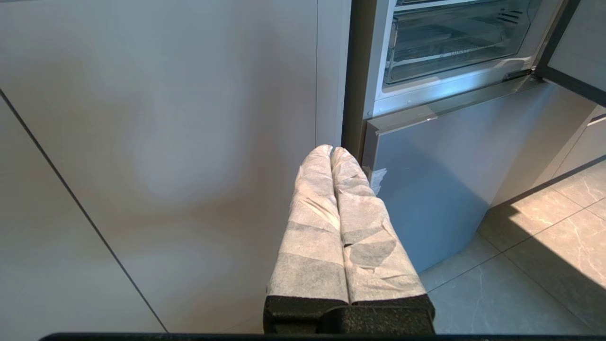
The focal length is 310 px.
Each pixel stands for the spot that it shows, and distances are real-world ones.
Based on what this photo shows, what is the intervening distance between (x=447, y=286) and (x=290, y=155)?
0.93m

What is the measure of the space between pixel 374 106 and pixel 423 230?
528 mm

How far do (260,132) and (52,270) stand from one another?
0.47 m

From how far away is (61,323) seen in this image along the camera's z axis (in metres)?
0.68

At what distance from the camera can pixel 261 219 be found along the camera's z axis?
2.512 ft

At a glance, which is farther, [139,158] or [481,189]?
[481,189]

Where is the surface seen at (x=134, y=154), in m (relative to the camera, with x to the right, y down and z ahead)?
(-0.284, -0.026, 0.524)

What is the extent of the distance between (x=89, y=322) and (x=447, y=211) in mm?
1030

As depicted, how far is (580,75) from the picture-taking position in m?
0.76

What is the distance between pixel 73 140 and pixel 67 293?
374 mm

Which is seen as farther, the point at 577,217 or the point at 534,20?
the point at 577,217

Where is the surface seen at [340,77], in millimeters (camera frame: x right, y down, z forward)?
(73, -183, 619)

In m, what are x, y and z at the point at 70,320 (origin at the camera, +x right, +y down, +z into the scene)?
(-0.517, 0.336, 0.688)

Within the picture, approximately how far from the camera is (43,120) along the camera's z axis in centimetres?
43.5

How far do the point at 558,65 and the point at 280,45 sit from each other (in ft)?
2.43

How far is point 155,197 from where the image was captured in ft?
1.95

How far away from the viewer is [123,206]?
574 mm

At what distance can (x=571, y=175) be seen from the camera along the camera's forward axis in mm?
1664

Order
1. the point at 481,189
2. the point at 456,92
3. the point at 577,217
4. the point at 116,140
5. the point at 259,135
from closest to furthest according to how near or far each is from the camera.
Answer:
the point at 116,140 → the point at 259,135 → the point at 456,92 → the point at 481,189 → the point at 577,217

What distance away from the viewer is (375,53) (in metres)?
0.60

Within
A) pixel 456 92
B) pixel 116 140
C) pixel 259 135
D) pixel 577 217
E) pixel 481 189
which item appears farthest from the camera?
pixel 577 217

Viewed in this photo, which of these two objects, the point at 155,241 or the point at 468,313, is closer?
the point at 155,241

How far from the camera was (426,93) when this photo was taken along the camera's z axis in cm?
73.2
